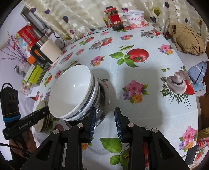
Q: Camera-to-point 148,41 range? Use centimeters.
A: roughly 21.9 cm
Q: Camera-to-point 67,30 range? Use centimeters.
A: roughly 47.7 cm
Q: Camera-to-point 105,127 range? Use centimeters.
A: roughly 15.9 cm
Q: Camera-to-point 46,33 range? Use centimeters.
A: roughly 48.3 cm
Q: Camera-to-point 115,125 range? Use centimeters.
A: roughly 15.3 cm
Q: Camera-to-point 130,54 range? Use centimeters.
A: roughly 22.5 cm
Q: How far from point 56,124 is point 46,33? Use centimeters.
A: roughly 81.2 cm
Q: How far from the camera would you say point 56,124 is? Use centimeters.
A: roughly 22.4 cm
